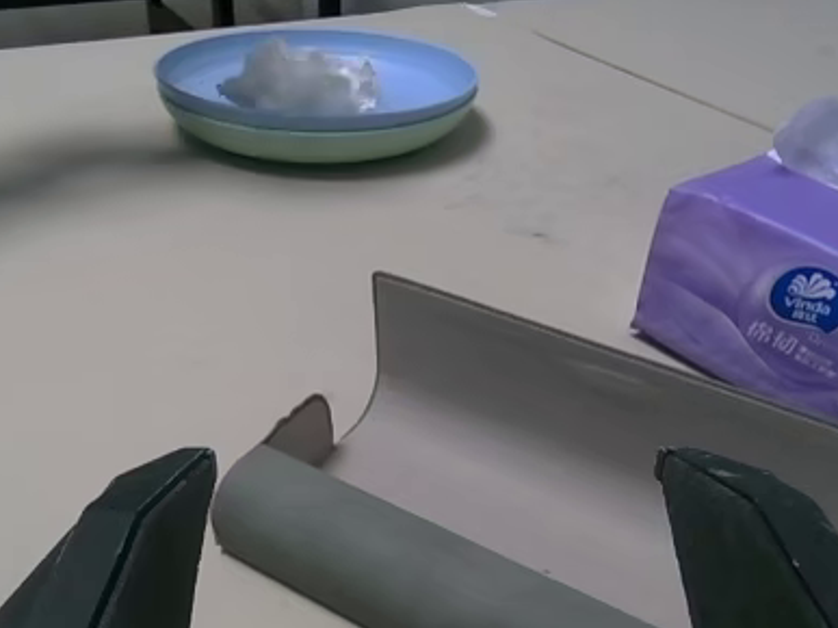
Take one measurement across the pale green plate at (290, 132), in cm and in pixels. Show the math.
True size ≈ 14.7 cm
Endpoints: (187, 132), (444, 134)
Apparent size = √((444 - 187)² + (134 - 132)²) = 257 px
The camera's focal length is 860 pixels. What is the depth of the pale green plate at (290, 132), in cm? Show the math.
Depth = focal length · true size / apparent size = 860 · 14.7 / 257 = 49.2 cm
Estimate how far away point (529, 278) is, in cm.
38.2
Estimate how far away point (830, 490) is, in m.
0.217
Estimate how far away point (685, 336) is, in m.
0.318
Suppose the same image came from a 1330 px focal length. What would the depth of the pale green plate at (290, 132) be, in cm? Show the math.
Depth = focal length · true size / apparent size = 1330 · 14.7 / 257 = 76.1 cm
